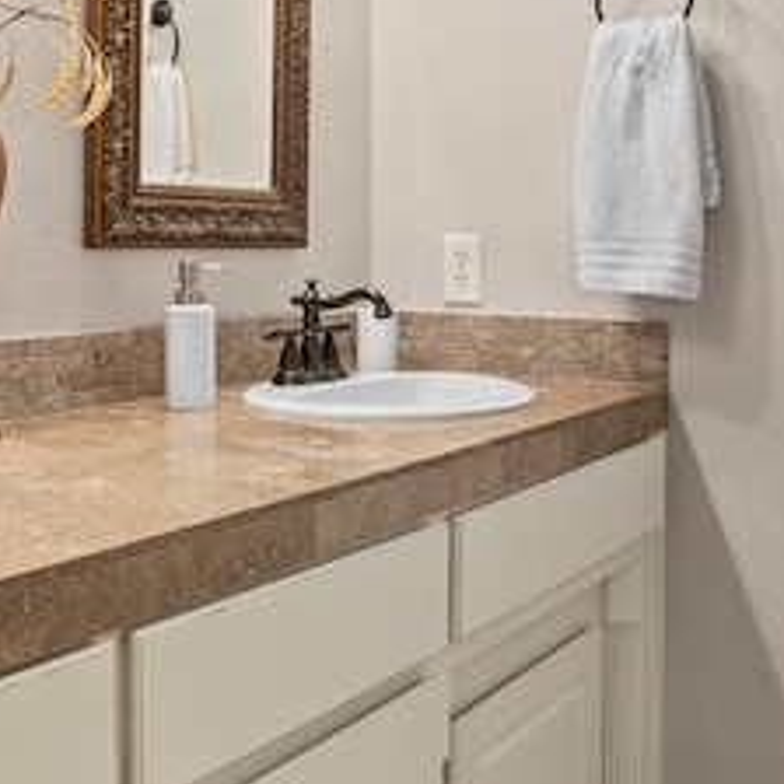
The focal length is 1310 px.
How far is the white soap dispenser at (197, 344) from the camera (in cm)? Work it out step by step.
Edge pixels: (196, 258), (187, 412)
Physical size ≈ 20.5 cm
Size in pixels = √((196 - 187)² + (412 - 258)²) = 154 px
Distance from the camera = focal length × physical size / size in pixels = 1310 × 20.5 / 154 = 174.4 cm
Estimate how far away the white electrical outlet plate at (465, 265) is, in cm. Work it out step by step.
Edge pixels: (462, 233), (462, 306)
Physical size ≈ 12.5 cm
Size in pixels = 306 - 233 = 73 px
Distance from the camera = focal length × physical size / size in pixels = 1310 × 12.5 / 73 = 224.3 cm
